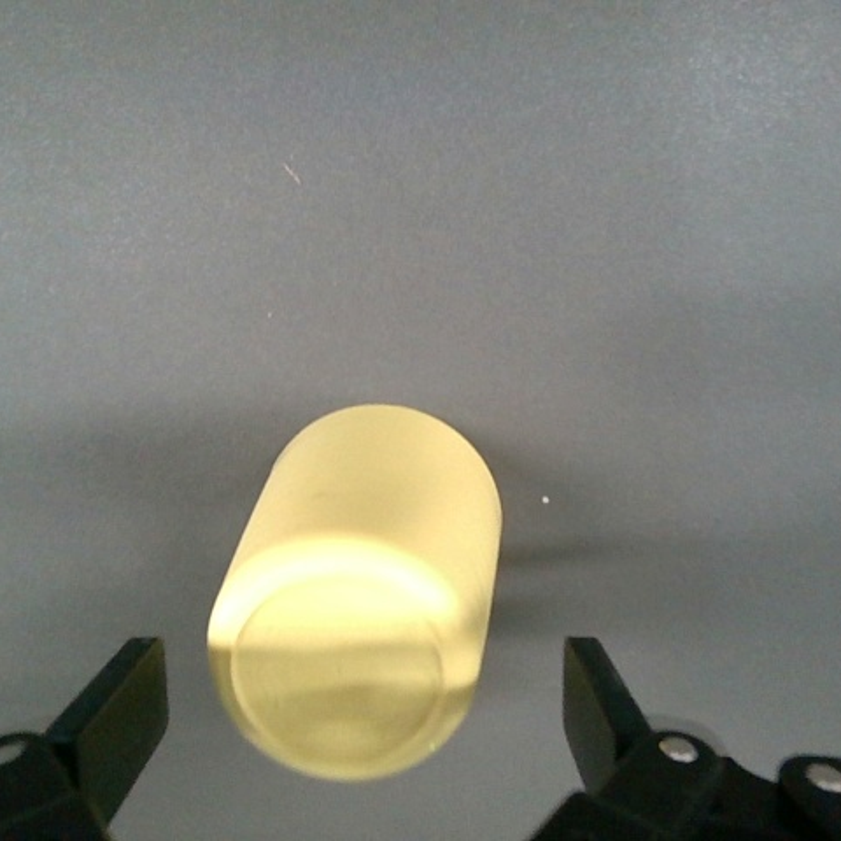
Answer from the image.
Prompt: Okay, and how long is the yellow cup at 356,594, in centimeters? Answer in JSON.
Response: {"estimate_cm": 10}

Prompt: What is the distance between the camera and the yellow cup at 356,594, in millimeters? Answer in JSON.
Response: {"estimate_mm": 133}

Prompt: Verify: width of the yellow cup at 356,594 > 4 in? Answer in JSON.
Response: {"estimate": false}

